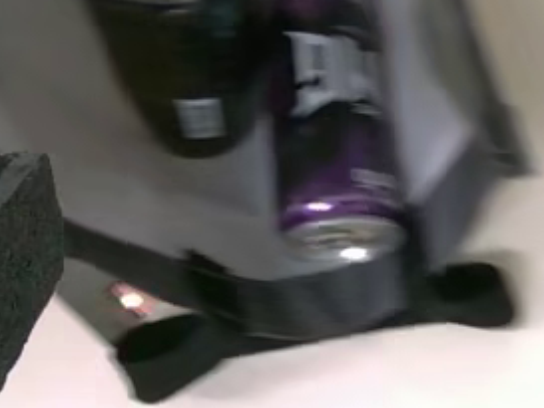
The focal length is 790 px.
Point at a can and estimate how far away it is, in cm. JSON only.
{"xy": [339, 200], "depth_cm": 32.0}
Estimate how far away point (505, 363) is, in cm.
34.0
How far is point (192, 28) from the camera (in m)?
0.325
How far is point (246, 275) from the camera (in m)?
0.339
